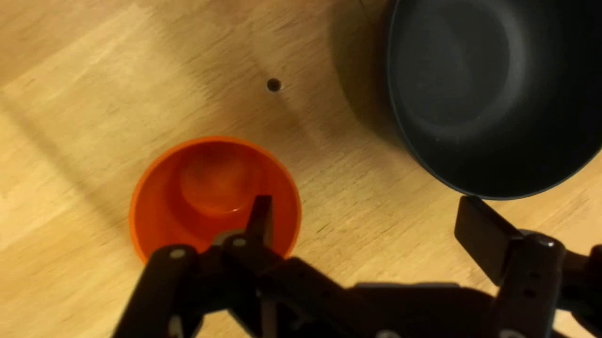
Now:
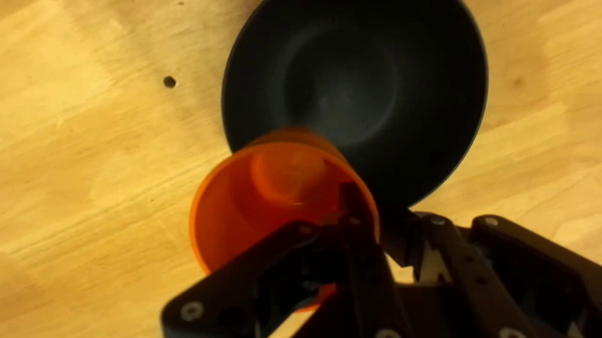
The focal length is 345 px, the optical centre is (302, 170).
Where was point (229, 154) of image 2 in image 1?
[342, 160]
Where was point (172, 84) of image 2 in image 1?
[277, 87]
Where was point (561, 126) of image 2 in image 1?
out of view
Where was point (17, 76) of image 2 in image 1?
[95, 106]
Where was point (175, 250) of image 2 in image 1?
hidden
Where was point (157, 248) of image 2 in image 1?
hidden
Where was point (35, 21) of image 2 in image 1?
[119, 36]
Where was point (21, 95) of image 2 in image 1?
[99, 129]
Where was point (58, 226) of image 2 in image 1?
hidden
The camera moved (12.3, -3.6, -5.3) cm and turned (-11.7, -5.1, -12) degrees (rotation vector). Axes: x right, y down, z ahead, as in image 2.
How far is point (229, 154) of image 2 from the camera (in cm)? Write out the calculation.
Match in image 1: (342, 160)
Lens distortion: small
Without the rotation = (342, 160) rotated by (11.7, 5.1, 12) degrees = (384, 100)
Shift in x = 384 - 229 = 155 px
Pixels from centre = 384 - 302 = 82 px
Depth = (focal length * move right - pixels from centre * move ahead) / shift = (345 * 12.3 - 82 * (-5.3)) / 155 = (4243.5 - (-434.6)) / 155 = 4678.1 / 155 = 30.2 cm
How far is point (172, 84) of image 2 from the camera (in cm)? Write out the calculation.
Match in image 1: (277, 87)
Lens distortion: small
Without the rotation = (277, 87) rotated by (11.7, 5.1, 12) degrees = (334, 8)
Shift in x = 334 - 172 = 162 px
Pixels from centre = 334 - 302 = 32 px
Depth = (focal length * move right - pixels from centre * move ahead) / shift = (345 * 12.3 - 32 * (-5.3)) / 162 = (4243.5 - (-169.6)) / 162 = 4413.1 / 162 = 27.2 cm
